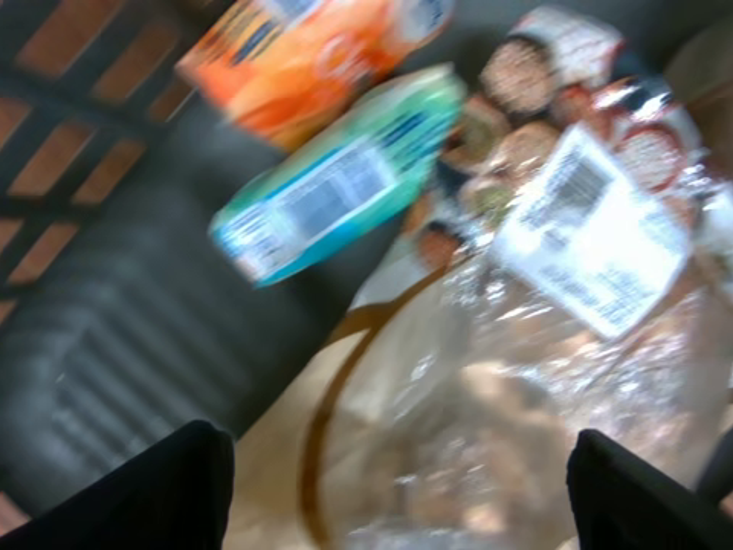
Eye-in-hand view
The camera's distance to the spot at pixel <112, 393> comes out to 20.4 centimetres.
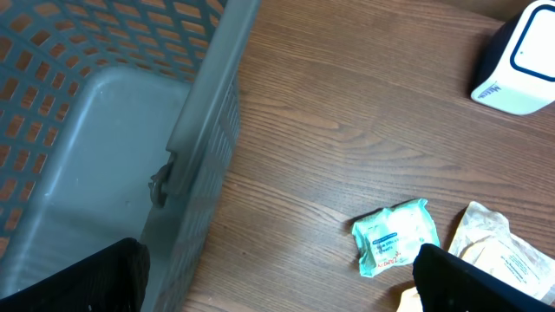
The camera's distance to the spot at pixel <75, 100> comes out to 38.2 centimetres.
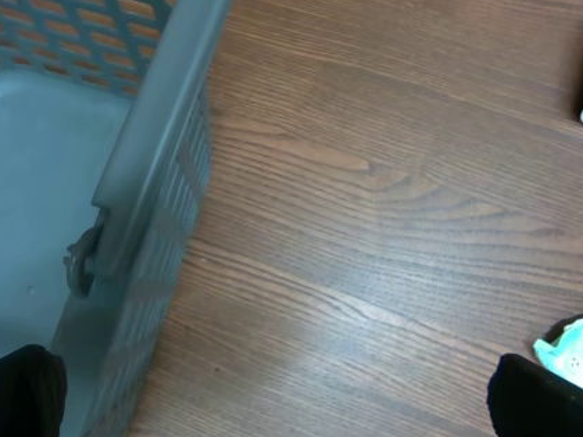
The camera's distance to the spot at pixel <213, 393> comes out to 38.0 centimetres.
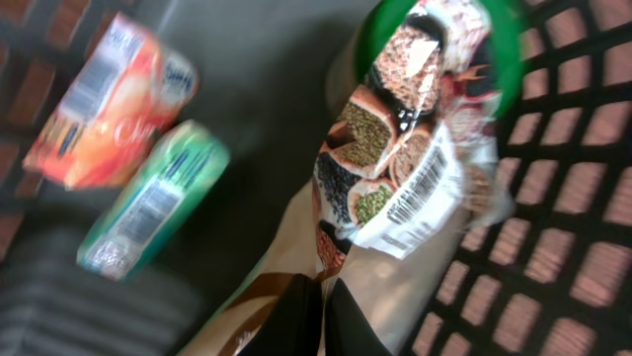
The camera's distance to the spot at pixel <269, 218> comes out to 20.1 centimetres.
